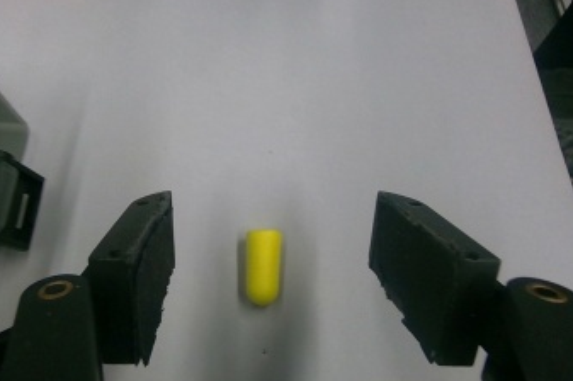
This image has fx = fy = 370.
**Question:** For a two-finger grasp, how wide is the small yellow cylinder? (Unit: cm)
**Answer:** 1.1 centimeters.

**Question:** What's the end-to-end length of the small yellow cylinder? (Unit: cm)
**Answer:** 2.5 centimeters.

